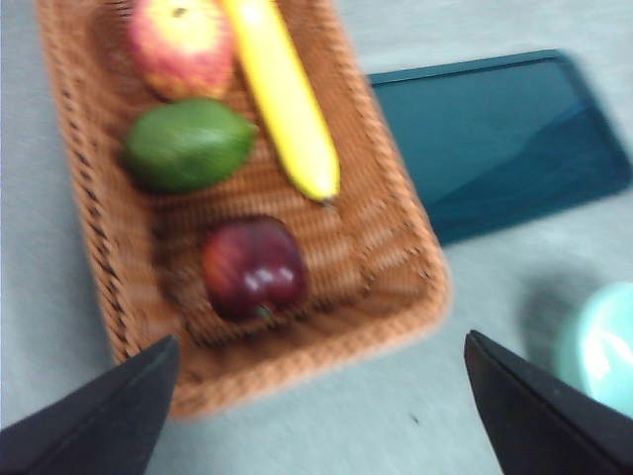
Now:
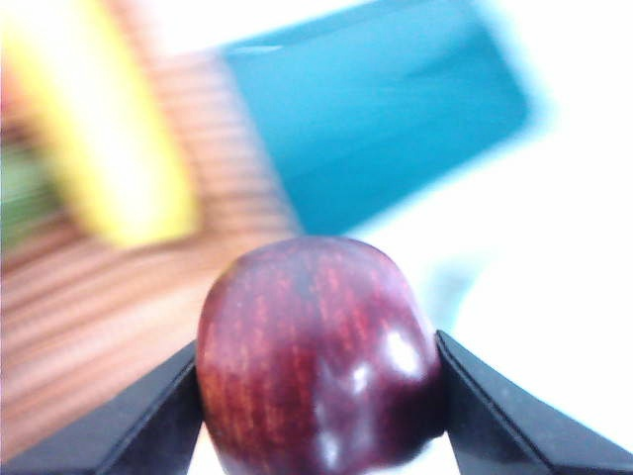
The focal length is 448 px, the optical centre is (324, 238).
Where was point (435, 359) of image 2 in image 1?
on the gripper
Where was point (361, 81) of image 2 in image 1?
[501, 123]
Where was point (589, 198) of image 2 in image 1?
out of view
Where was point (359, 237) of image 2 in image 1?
[484, 244]
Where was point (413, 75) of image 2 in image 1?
[545, 128]
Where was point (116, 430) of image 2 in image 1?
on the gripper
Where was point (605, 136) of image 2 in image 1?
out of view
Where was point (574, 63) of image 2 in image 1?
out of view
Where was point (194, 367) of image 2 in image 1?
on the gripper
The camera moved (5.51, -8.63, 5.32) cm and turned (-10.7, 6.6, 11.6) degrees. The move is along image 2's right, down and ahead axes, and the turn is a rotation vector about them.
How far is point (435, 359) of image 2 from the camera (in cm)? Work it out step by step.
Same point in image 1: it moves with the camera, so can't triangulate
Depth: about 10.5 cm
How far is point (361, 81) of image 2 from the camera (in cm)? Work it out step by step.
Same point in image 1: (501, 123)
Lens distortion: small
With the camera's turn undone = (501, 123) rotated by (10.7, -6.6, -11.6) degrees = (419, 4)
Shift in y = 4 - 81 = -77 px
Pixels from centre = 4 - 238 = -234 px
Depth = (focal length * move down - pixels from centre * move ahead) / shift = (448 * (-8.63) - (-234) * 5.32) / (-77) = (-3866.24 - (-1244.88)) / (-77) = -2621.36 / (-77) = 34.0 cm
